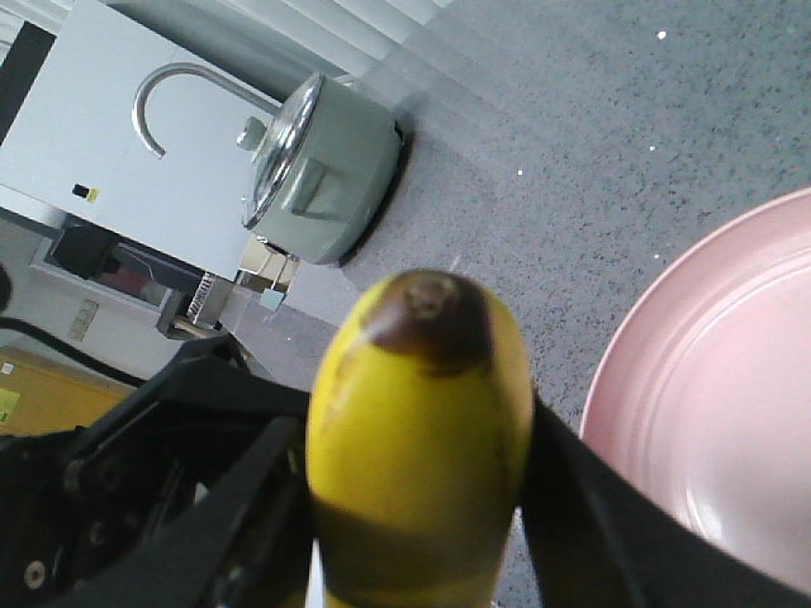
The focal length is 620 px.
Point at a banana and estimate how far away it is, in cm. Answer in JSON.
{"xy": [421, 418], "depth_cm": 8.3}
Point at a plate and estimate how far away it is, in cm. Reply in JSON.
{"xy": [697, 414], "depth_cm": 27.7}
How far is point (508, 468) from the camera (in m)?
0.090
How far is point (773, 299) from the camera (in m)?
0.265
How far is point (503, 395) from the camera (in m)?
0.089
